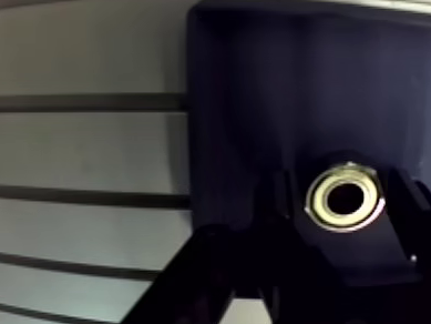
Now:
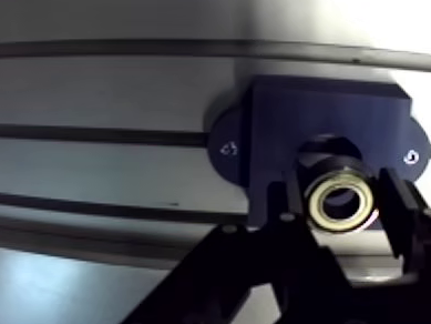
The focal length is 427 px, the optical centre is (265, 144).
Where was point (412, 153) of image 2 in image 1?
out of view
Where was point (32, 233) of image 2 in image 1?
out of view
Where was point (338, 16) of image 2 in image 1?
hidden
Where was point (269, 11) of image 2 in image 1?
hidden
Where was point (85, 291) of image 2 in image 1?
out of view
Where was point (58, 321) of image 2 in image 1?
out of view
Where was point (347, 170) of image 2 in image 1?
moved
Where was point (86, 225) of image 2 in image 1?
out of view
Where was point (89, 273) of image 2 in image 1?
out of view
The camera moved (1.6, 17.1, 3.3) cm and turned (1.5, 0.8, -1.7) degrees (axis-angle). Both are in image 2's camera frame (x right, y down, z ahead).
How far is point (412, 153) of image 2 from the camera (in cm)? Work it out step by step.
In image 1: out of view, so can't triangulate
Estimated depth ≈ 21.9 cm
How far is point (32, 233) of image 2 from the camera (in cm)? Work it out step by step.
In image 1: out of view, so can't triangulate
Estimated depth ≈ 25.3 cm
